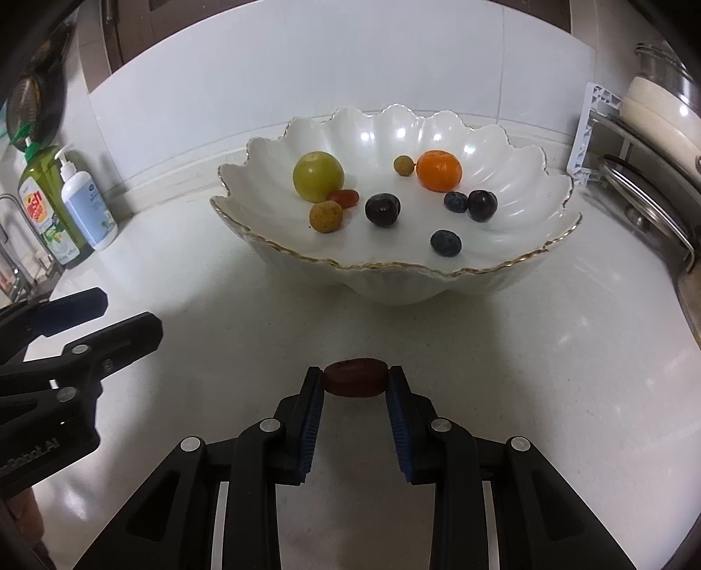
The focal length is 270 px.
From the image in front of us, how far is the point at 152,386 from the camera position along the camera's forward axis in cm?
14.4

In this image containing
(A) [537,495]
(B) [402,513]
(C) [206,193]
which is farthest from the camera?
(C) [206,193]

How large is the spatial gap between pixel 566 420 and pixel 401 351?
11.3 cm

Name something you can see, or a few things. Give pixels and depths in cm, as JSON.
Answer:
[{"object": "green fruit", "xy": [318, 176], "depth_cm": 22.0}, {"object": "reddish-brown date", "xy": [355, 378], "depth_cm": 11.4}, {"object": "scalloped white bowl", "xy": [504, 272], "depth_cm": 10.3}, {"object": "white desk", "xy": [548, 373], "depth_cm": 12.6}]

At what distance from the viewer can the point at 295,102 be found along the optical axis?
0.904ft

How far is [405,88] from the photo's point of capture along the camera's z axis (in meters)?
0.266

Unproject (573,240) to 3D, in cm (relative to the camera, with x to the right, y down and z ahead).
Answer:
(22.1, -4.8, 20.1)

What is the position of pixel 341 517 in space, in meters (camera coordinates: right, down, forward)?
(-0.005, 0.108, 0.092)

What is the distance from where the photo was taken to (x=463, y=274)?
0.346 ft

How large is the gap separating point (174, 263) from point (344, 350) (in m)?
0.198

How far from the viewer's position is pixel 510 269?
0.330 ft

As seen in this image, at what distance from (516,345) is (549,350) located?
27 millimetres

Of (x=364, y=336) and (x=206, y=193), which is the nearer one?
(x=364, y=336)

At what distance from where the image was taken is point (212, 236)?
0.812ft

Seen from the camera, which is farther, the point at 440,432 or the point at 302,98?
the point at 302,98

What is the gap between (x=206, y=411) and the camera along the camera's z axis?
0.133 metres

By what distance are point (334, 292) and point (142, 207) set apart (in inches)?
15.45

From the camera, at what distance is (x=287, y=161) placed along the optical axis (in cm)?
25.2
